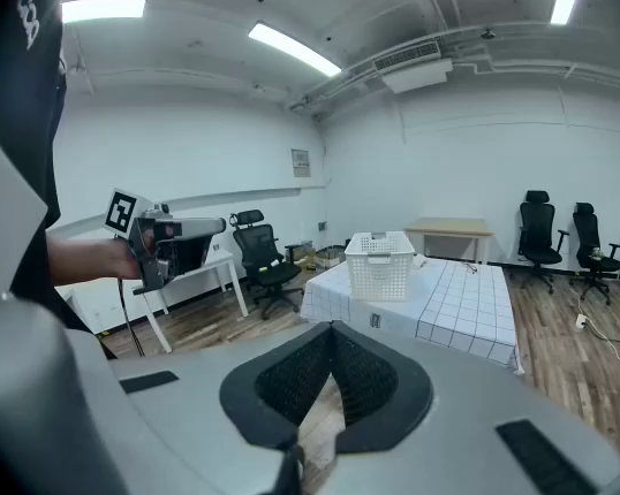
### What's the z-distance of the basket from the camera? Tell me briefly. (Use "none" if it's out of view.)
The basket sits about 0.60m away.

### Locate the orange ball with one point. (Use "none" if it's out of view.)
none

